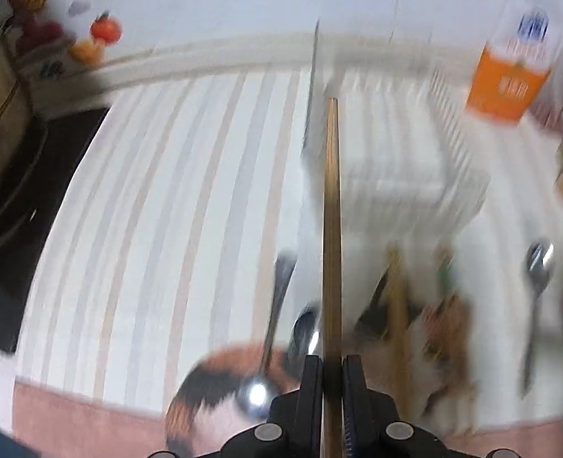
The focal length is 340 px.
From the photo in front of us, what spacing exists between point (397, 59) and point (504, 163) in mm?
244

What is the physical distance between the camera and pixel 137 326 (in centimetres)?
36.4

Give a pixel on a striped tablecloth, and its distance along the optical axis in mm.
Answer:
[170,208], 442 mm

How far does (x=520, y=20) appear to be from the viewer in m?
0.366

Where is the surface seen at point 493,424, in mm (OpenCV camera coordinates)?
(214, 196, 260)

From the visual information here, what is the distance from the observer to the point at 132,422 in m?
0.306

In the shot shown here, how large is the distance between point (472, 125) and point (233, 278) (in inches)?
16.95

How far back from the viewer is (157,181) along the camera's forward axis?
471mm

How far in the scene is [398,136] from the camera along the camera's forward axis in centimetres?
46.6

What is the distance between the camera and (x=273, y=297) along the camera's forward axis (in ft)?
1.193

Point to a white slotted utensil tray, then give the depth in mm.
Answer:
(399, 158), 444 mm

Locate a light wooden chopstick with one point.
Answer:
(331,208)

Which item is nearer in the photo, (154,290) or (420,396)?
(420,396)

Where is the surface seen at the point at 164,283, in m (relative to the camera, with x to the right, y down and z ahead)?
(-0.140, 0.061, 0.387)

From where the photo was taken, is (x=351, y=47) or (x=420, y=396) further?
(x=351, y=47)

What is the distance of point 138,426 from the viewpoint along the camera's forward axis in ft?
0.995

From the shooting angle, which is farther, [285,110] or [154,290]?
[285,110]

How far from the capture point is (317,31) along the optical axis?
0.479 meters

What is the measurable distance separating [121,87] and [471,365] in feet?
2.360

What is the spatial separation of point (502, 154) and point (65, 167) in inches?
28.34
